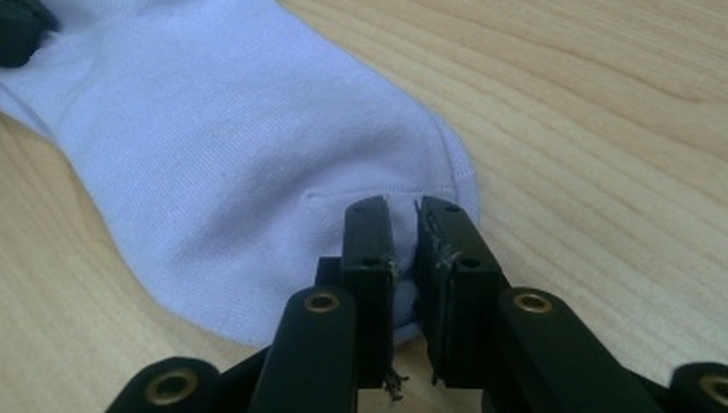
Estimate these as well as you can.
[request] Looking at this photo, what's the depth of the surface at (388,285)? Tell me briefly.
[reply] About 0.075 m.
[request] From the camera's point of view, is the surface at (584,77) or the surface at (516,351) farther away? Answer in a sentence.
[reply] The more distant is the surface at (584,77).
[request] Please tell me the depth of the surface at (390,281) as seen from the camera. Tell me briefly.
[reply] 0.075 m from the camera.
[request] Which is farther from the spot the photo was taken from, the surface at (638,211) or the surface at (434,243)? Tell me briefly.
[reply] Probably the surface at (638,211).
